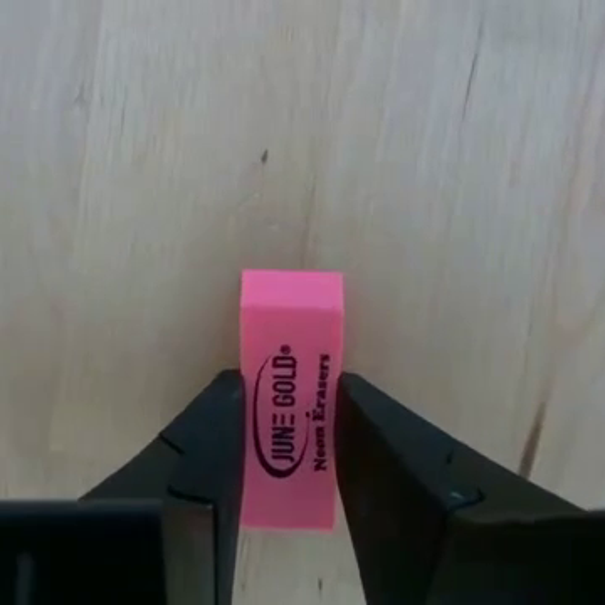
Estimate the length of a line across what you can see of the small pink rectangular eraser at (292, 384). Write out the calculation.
Real size ~ 4.6 cm
Edge pixels: (292, 271), (292, 528)
Apparent size = 528 - 271 = 257 px
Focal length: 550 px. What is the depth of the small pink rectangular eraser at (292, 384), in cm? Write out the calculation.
Distance from the camera = focal length * real size / apparent size = 550 * 4.6 / 257 = 9.8 cm
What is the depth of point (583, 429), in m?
0.102
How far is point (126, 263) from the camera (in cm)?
10.2
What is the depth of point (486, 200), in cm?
9.9
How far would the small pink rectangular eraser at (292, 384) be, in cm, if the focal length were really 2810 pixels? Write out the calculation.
Distance from the camera = focal length * real size / apparent size = 2810 * 4.6 / 257 = 50.3 cm
